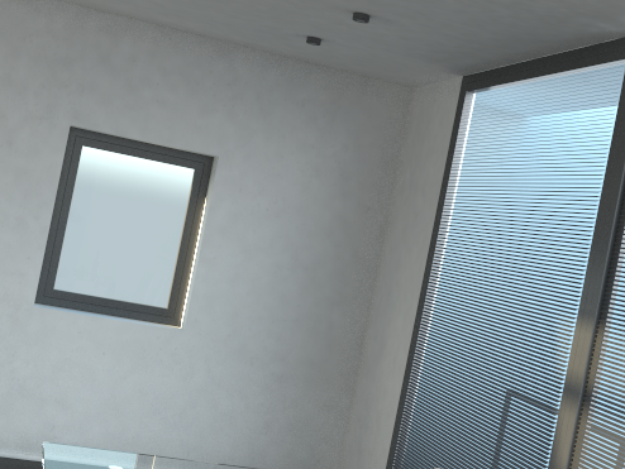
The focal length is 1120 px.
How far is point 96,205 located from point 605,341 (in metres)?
3.75

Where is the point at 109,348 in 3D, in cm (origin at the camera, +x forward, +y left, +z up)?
(690, 122, -69)

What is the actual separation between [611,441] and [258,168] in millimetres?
3455

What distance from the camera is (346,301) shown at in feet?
23.8

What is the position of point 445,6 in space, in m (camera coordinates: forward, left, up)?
(4.78, -0.57, 0.98)

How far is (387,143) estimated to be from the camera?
7.27m

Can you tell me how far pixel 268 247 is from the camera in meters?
7.11

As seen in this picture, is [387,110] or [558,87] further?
[387,110]

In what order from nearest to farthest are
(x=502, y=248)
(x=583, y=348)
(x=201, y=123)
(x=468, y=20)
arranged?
(x=583, y=348) → (x=468, y=20) → (x=502, y=248) → (x=201, y=123)

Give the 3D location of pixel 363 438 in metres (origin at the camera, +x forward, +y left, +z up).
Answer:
(6.88, -0.32, -1.25)

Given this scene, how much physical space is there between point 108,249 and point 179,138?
2.73 feet

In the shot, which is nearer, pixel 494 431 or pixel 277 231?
pixel 494 431

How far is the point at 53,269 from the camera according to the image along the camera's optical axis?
23.0 ft

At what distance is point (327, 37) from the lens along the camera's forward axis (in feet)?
20.0

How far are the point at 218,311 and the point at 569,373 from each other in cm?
300

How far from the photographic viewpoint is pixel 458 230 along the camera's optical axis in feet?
19.9

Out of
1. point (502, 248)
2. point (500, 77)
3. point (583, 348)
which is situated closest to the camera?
point (583, 348)

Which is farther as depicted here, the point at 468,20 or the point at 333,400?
the point at 333,400

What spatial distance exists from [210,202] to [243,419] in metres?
1.38

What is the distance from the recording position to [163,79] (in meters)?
6.90

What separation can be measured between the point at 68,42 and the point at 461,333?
293cm

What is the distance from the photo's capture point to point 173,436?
7.02 metres

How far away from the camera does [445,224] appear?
627 centimetres
